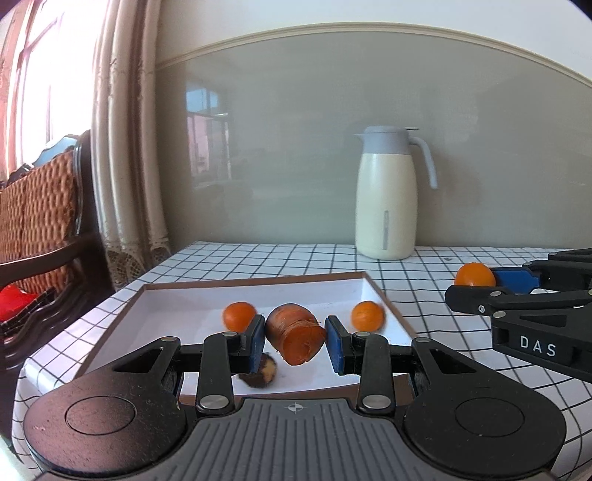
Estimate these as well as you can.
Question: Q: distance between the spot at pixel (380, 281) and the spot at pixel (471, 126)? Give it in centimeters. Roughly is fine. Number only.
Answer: 45

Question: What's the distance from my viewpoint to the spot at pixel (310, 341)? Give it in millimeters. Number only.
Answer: 134

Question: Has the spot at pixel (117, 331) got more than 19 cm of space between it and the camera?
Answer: Yes.

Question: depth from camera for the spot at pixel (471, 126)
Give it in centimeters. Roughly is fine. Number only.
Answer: 51

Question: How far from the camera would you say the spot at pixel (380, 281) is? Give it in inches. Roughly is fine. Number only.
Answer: 18

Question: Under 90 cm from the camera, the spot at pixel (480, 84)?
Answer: Yes.

